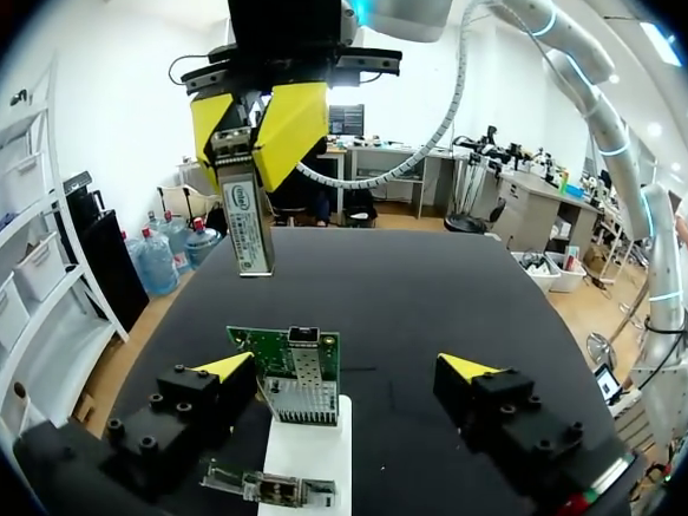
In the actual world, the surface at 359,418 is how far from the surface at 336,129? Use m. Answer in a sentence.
Going straight from the surface at 359,418 to the surface at 336,129 covers 2.64 metres.
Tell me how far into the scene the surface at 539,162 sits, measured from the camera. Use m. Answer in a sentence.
The depth of the surface at 539,162 is 1.98 metres.
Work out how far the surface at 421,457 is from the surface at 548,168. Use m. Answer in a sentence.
The 3D distance between the surface at 421,457 and the surface at 548,168 comes to 3.09 metres.
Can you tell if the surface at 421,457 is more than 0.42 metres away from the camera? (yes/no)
No.
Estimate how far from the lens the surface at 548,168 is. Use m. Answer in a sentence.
The camera is separated from the surface at 548,168 by 1.95 metres.
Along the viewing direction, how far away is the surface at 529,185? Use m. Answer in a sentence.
As far as I can tell, the surface at 529,185 is 1.42 metres from the camera.
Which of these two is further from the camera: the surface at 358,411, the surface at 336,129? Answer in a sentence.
Of the surface at 358,411 and the surface at 336,129, the one sitting further away is the surface at 336,129.
